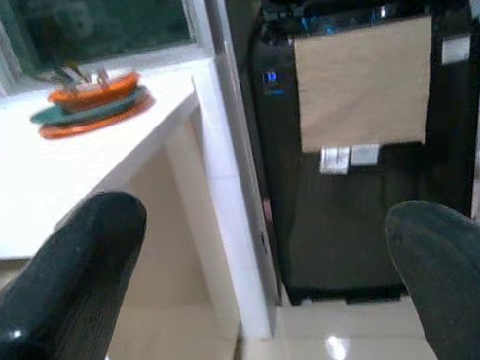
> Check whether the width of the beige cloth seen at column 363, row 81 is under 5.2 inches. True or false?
False
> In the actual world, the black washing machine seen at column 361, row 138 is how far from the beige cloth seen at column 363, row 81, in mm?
143 millimetres
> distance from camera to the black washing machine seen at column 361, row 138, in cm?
99.9 centimetres
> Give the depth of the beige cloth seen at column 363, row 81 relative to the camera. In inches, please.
37.0 inches
